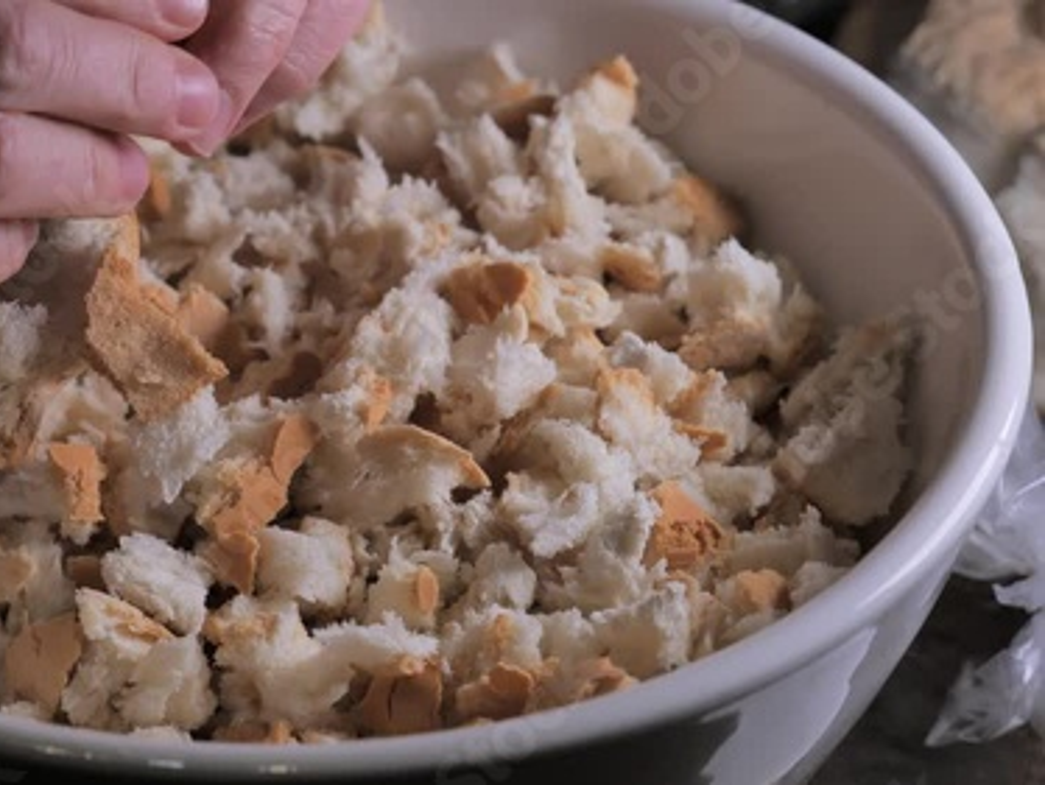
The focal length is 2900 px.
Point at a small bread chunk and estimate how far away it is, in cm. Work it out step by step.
Pixel: (143, 336)
Opposite edges: (104, 258), (177, 406)
Size in pixels = sqrt((177 - 104)**2 + (406 - 258)**2) = 165 px
Physical size ~ 3.6 cm
Depth = focal length * physical size / size in pixels = 2900 * 3.6 / 165 = 63.3 cm
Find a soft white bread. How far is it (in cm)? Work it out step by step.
Pixel: (160, 582)
Opposite edges: (110, 551), (205, 613)
Size in pixels = sqrt((205 - 110)**2 + (613 - 551)**2) = 113 px
Physical size ~ 2.4 cm
Depth = focal length * physical size / size in pixels = 2900 * 2.4 / 113 = 61.6 cm
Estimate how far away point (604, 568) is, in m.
0.60
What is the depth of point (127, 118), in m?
0.60
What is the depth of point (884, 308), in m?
0.69
